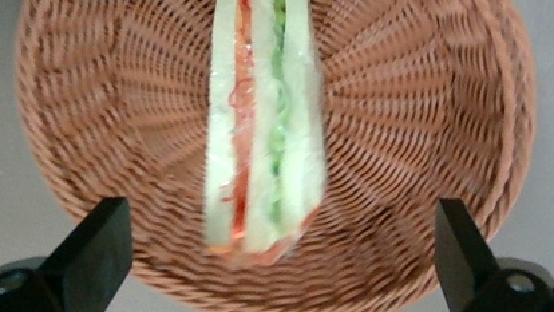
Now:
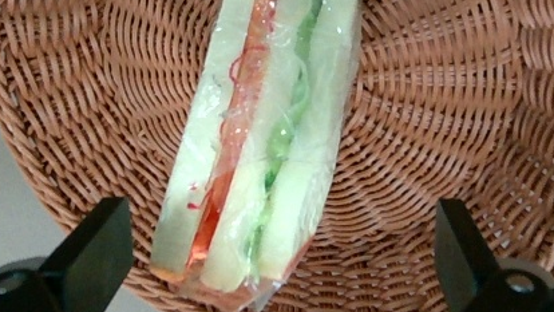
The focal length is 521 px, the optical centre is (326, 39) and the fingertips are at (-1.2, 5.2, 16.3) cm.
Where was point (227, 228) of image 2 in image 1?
[253, 209]
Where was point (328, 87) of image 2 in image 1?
[302, 94]
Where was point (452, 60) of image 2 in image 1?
[394, 56]
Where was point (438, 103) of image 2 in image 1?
[392, 91]
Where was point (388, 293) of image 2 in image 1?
[394, 251]
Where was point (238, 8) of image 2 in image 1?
[224, 55]
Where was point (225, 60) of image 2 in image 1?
[224, 94]
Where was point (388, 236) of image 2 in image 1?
[385, 209]
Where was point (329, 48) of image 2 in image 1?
[296, 67]
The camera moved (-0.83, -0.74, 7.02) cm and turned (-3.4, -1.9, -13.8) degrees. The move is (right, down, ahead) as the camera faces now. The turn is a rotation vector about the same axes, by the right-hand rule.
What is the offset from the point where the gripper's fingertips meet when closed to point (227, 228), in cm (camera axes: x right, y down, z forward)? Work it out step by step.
Same point in image 1: (253, 209)
Lens distortion: small
Without the rotation = (253, 209) rotated by (3.4, 1.9, 13.8) degrees = (238, 155)
Disparity in y = 155 − 228 = -73 px
Pixels from centre = 155 − 39 = 116 px
Depth = (focal length × move down − pixels from centre × move ahead) / disparity = (521 × (-0.74) − 116 × 7.02) / (-73) = (-385.54 − 814.32) / (-73) = -1199.86 / (-73) = 16.4 cm
Right of the camera = (x − centre x) × depth / focal length = (227 − 326) × 16.4 / 521 = -3.1 cm
Down from the camera = (y − centre y) × depth / focal length = (228 − 39) × 16.4 / 521 = 5.9 cm
Offset = (right, down, depth) − fingertips = (-3.1, 5.9, 16.4) − (-1.2, 5.2, 16.3) = (-1.9, 0.7, 0.1) cm
Is that point where the fingertips would close? yes
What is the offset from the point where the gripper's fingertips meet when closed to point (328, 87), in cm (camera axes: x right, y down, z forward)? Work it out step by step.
Same point in image 1: (302, 94)
Lens distortion: small
Without the rotation = (302, 94) rotated by (3.4, 1.9, 13.8) degrees = (311, 58)
Disparity in y = 58 − 87 = -29 px
Pixels from centre = 58 − 39 = 19 px
Depth = (focal length × move down − pixels from centre × move ahead) / disparity = (521 × (-0.74) − 19 × 7.02) / (-29) = (-385.54 − 133.38) / (-29) = -518.92 / (-29) = 17.9 cm
Right of the camera = (x − centre x) × depth / focal length = (328 − 326) × 17.9 / 521 = 0.1 cm
Down from the camera = (y − centre y) × depth / focal length = (87 − 39) × 17.9 / 521 = 1.6 cm
Offset = (right, down, depth) − fingertips = (0.1, 1.6, 17.9) − (-1.2, 5.2, 16.3) = (1.3, -3.6, 1.6) cm
Is that point where the fingertips would close? no
